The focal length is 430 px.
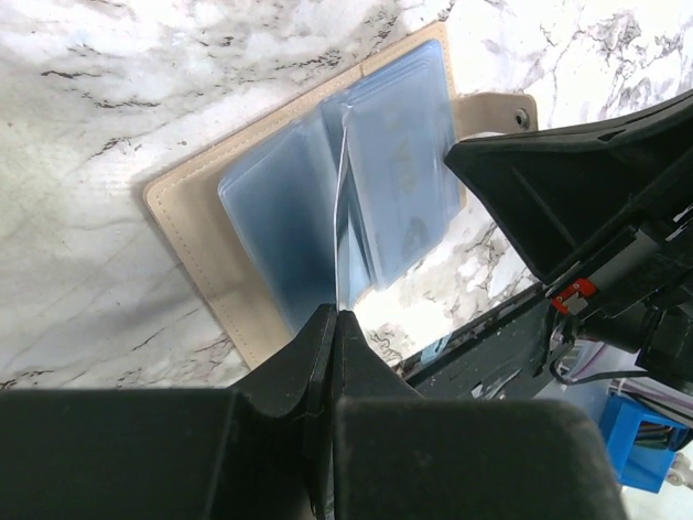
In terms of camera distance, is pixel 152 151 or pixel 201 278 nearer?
pixel 152 151

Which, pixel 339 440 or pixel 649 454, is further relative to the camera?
pixel 649 454

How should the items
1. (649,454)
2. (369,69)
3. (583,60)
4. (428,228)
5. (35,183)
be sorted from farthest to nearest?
1. (649,454)
2. (583,60)
3. (428,228)
4. (369,69)
5. (35,183)

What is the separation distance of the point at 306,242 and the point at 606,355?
0.61 metres

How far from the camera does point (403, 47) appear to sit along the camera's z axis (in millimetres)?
191

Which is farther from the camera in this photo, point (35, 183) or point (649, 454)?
point (649, 454)

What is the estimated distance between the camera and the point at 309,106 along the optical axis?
16.8 cm

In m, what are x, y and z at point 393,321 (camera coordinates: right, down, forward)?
(0.028, 0.036, 0.254)

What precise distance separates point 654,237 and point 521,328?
267mm

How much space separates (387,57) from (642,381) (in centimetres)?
78.8

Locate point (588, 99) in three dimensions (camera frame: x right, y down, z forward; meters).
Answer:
(0.195, -0.129, 0.344)

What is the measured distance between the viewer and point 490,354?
0.37 metres

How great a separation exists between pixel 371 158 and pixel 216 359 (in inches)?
4.21

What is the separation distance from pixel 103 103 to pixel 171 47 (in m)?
0.03

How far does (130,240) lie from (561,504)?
14.2 centimetres

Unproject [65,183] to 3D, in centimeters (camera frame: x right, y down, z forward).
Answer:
(-8.0, -2.2, 12.4)

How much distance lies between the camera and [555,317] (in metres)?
0.43

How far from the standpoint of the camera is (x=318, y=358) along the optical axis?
97 mm

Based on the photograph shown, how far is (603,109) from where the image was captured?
0.37m

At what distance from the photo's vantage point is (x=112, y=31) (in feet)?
0.40

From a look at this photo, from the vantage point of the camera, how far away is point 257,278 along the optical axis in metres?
0.18

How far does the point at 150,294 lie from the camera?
15.0 cm

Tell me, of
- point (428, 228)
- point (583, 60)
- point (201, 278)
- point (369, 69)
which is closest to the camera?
point (201, 278)
